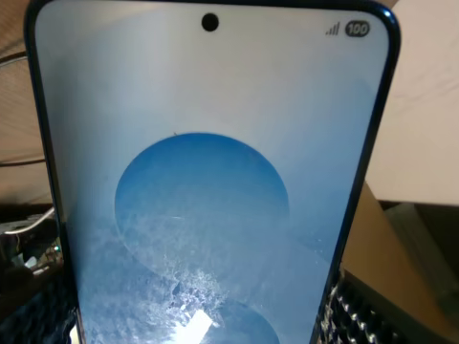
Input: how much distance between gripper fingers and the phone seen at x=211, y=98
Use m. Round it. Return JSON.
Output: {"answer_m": 0.06}
